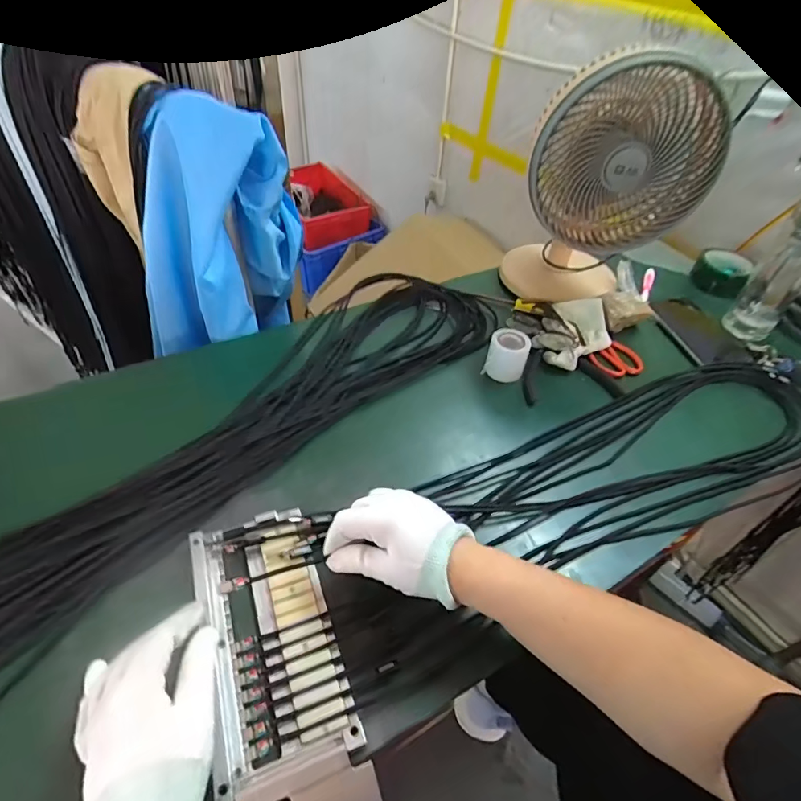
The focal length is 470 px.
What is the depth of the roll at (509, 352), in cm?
61.9
